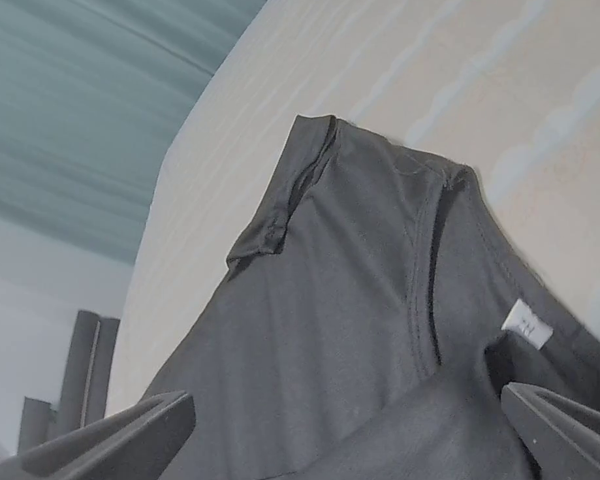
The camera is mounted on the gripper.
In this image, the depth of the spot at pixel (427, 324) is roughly 155 mm.
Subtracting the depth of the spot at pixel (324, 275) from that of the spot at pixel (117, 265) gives 2255 mm.
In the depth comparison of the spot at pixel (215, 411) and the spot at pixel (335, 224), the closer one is the spot at pixel (335, 224).
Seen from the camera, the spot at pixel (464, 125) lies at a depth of 175 mm.
